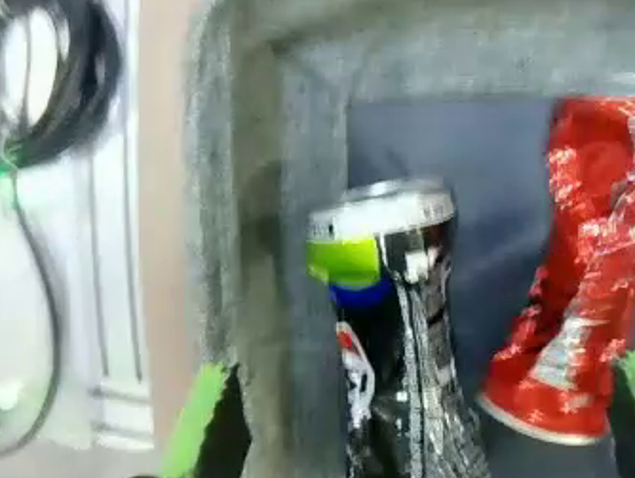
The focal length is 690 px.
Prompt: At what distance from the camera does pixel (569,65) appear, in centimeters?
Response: Estimated at 24.0 centimeters.

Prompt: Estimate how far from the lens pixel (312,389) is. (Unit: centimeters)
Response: Roughly 29.6 centimeters.

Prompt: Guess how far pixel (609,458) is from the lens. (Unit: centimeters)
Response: It's roughly 26.4 centimeters from the lens.

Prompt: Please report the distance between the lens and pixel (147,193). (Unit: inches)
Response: The camera is 12.4 inches from pixel (147,193).

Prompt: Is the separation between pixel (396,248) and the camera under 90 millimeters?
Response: Nope.

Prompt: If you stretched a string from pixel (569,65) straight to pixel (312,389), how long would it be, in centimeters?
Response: It's about 17.2 centimeters.

